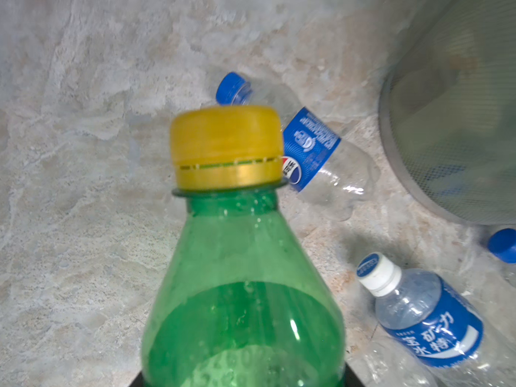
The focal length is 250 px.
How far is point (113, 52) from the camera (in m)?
0.247
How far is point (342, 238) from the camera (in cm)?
25.4
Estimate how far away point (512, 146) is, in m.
0.182
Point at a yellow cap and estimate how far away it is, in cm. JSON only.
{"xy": [226, 144], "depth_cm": 6.2}
